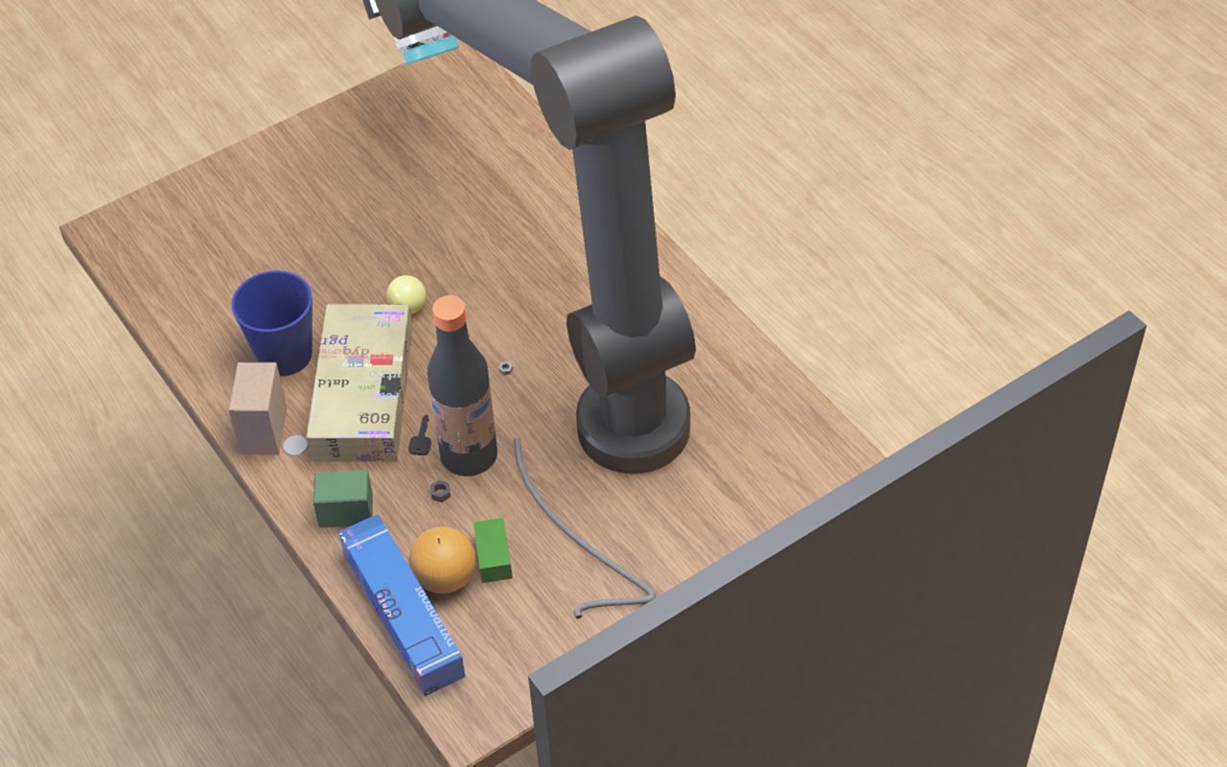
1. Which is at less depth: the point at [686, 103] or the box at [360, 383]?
The box at [360, 383].
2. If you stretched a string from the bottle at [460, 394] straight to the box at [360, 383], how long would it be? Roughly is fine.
0.2 meters.
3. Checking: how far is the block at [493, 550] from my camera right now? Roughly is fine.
2.0 meters.
